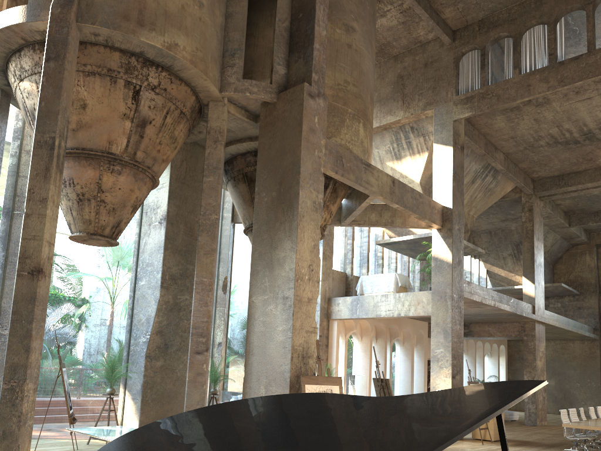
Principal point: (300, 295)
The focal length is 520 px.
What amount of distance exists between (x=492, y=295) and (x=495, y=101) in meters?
5.94

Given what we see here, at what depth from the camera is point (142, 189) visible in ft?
29.6

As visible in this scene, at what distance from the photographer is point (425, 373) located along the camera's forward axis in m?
21.2

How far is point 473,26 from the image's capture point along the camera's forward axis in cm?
1456

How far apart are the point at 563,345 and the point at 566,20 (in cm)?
1604

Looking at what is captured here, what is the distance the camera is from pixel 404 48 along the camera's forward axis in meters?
15.9

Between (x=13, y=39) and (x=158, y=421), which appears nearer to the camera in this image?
(x=158, y=421)

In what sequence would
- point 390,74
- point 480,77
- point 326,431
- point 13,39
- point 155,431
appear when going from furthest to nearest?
point 390,74 > point 480,77 > point 13,39 > point 155,431 > point 326,431

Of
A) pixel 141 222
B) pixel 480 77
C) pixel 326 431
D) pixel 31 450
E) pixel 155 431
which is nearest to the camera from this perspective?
pixel 326 431

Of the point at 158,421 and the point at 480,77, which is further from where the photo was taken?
the point at 480,77

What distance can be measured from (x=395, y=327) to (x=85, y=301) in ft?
109

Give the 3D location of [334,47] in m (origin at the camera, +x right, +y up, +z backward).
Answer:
(0.76, 5.45, -11.36)

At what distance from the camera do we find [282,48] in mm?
9390

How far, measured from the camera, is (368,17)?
40.3 ft

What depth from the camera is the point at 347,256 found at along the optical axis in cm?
1830

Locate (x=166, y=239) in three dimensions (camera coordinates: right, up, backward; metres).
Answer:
(-2.77, 1.16, -10.69)

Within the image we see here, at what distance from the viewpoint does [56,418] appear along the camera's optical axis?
36.5 meters

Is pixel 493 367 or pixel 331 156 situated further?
pixel 493 367

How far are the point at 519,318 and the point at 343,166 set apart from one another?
436 inches

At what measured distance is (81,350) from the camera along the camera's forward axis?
42661 millimetres

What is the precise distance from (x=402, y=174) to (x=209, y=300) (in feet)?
34.0

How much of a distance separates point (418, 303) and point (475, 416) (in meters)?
13.8

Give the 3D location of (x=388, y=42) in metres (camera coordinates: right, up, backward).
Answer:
(2.66, 7.66, -15.65)
